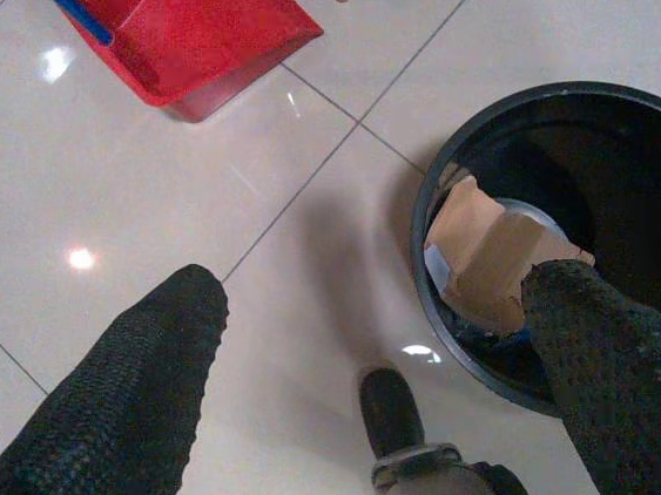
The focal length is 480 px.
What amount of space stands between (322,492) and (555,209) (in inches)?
17.78

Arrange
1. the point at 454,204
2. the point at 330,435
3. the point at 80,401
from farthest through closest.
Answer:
the point at 330,435
the point at 454,204
the point at 80,401

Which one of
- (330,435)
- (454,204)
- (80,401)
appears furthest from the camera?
(330,435)

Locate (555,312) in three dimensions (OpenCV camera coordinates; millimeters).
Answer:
(42, 12, 88)

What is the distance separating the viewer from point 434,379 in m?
0.60

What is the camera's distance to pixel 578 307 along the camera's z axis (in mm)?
82

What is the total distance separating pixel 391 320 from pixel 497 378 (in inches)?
10.96

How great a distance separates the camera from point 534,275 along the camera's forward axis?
9.8cm

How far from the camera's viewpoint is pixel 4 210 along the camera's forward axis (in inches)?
26.96

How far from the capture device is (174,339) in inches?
2.94

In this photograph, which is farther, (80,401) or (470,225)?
(470,225)

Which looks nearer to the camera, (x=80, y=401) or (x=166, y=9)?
(x=80, y=401)

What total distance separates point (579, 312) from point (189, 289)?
7.0cm

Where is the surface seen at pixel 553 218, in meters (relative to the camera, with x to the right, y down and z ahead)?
(0.272, -0.035, 0.577)

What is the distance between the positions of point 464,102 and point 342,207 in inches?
8.37

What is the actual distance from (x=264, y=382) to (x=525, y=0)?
61.5 centimetres

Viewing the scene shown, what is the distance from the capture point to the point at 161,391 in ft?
0.23

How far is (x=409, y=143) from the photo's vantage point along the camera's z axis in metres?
0.64

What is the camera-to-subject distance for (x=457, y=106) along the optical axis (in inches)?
24.87

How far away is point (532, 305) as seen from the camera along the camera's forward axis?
0.10 metres

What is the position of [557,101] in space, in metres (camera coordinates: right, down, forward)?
(0.180, -0.116, 0.377)

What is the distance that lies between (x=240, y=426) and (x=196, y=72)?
0.48 metres

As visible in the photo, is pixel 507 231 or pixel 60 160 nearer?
pixel 507 231
